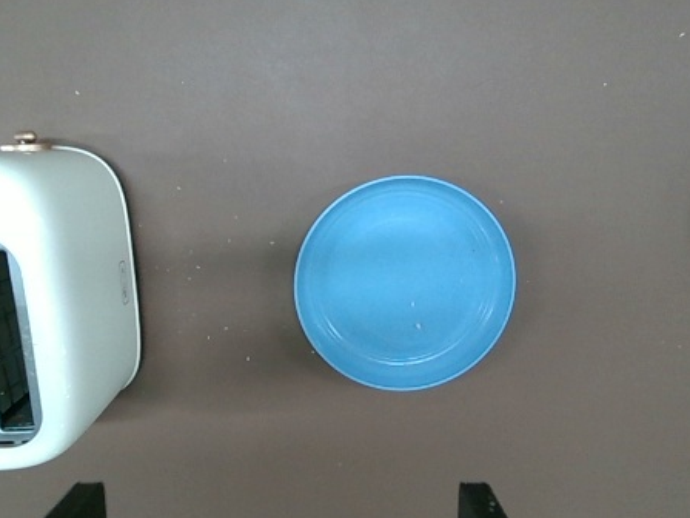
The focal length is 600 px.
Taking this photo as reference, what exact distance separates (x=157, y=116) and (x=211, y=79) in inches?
2.29

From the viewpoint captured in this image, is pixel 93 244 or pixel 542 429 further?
pixel 542 429

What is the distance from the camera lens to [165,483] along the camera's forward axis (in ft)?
1.950

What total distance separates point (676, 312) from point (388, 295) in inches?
10.94

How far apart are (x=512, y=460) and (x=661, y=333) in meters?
0.190

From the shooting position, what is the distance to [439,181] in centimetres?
52.2

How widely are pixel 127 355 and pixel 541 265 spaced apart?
0.386 m

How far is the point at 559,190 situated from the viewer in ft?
1.806

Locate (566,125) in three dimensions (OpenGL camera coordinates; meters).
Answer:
(0.196, 0.118, -0.539)

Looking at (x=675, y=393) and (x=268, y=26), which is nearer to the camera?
(x=268, y=26)

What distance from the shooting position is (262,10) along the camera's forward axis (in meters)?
0.510

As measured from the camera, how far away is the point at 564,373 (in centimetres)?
58.6

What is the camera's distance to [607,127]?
0.541m

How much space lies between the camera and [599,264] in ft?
1.856

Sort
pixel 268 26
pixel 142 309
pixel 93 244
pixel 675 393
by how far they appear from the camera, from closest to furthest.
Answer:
pixel 93 244 < pixel 268 26 < pixel 142 309 < pixel 675 393

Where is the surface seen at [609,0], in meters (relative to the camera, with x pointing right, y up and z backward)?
(0.226, 0.221, -0.520)

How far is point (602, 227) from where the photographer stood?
0.559 m

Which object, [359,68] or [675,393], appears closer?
[359,68]

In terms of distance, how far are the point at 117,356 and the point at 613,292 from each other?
1.492ft

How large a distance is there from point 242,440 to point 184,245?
7.95 inches

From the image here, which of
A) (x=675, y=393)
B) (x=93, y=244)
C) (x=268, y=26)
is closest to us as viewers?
(x=93, y=244)

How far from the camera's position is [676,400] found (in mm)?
596

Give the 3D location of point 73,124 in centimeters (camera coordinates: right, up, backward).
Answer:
(-24.2, 12.0, -52.1)
